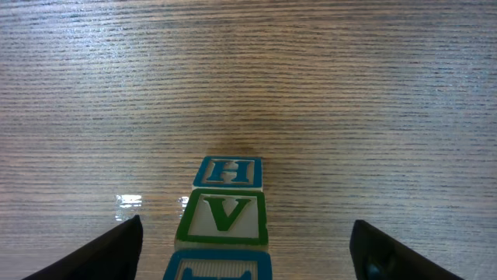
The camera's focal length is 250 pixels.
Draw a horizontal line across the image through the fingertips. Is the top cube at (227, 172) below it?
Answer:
No
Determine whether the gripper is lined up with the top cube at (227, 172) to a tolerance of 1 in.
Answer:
Yes
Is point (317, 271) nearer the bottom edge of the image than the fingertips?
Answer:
Yes
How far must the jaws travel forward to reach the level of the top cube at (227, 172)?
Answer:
~2.3 cm
